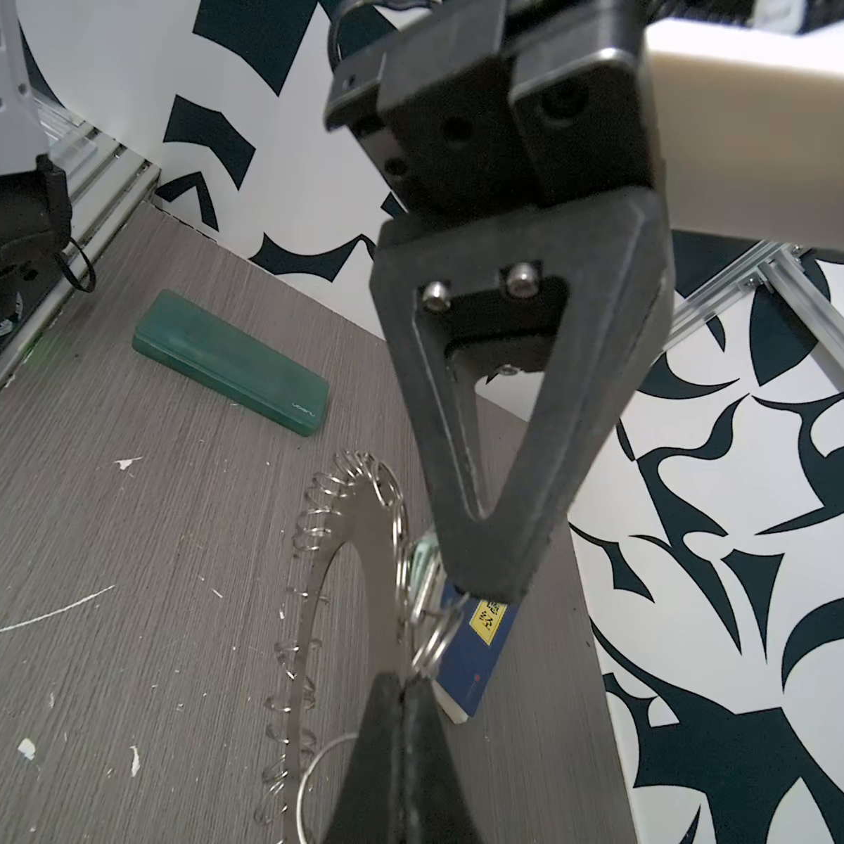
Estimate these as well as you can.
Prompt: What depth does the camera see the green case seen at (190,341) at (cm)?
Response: 47.1 centimetres

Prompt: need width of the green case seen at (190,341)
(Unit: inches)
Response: 2.8 inches

